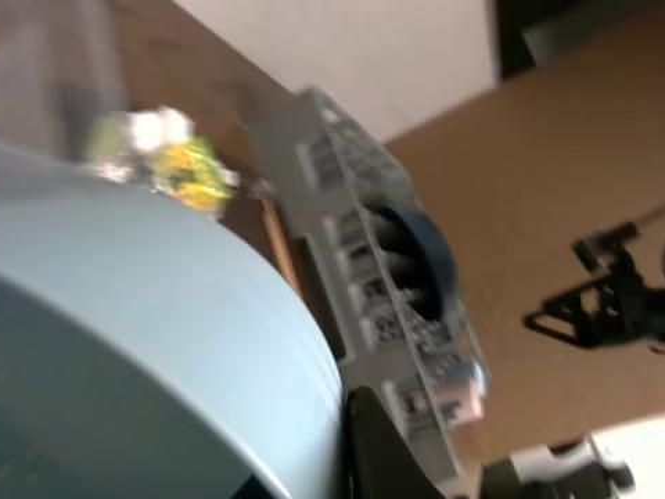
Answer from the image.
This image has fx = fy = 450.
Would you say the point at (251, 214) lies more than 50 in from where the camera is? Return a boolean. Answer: false
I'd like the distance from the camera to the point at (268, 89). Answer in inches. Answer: 27.7
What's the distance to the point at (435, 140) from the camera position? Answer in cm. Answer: 112.4
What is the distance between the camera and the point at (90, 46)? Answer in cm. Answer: 20.4
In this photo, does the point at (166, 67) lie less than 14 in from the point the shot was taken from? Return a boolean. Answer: false
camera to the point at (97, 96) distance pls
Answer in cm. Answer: 19.9
